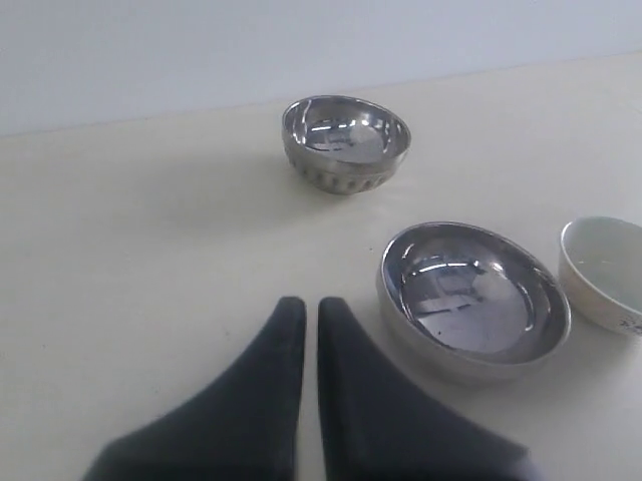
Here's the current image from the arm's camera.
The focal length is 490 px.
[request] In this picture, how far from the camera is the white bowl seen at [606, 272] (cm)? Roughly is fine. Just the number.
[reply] 49
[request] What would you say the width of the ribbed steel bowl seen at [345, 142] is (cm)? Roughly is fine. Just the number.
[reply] 14
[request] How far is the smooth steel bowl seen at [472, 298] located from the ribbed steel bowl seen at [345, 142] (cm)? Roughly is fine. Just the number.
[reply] 25
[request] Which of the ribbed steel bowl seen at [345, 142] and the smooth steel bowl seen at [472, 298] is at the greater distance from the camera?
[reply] ribbed steel bowl
